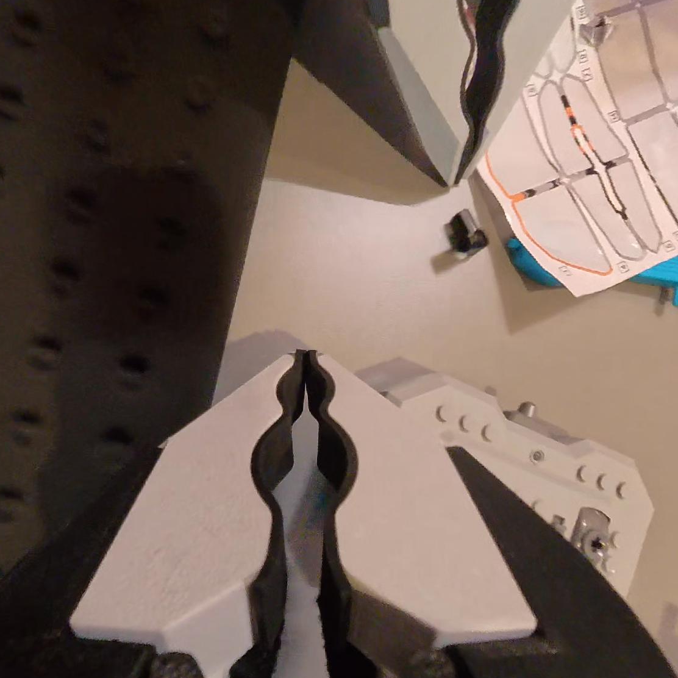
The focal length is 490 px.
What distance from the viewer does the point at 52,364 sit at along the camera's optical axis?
0.440 ft

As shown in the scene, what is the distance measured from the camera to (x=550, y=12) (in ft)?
0.50

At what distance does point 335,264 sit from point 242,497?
11.6 cm

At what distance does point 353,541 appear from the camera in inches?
2.86

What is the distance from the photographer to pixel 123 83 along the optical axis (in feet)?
0.49

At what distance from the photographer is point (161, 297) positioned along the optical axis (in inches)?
5.73

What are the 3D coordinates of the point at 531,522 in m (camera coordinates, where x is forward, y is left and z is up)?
(0.078, -0.031, -0.030)

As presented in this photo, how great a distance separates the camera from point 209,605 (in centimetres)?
6.1

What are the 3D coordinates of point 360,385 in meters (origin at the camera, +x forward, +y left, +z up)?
(0.116, -0.005, -0.012)

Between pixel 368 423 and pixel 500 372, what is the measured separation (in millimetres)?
108

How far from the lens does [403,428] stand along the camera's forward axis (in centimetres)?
10.0

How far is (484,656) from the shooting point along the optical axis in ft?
0.19

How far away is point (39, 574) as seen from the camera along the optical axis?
0.06m

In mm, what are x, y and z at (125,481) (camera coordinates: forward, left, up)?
(81, 38, -25)
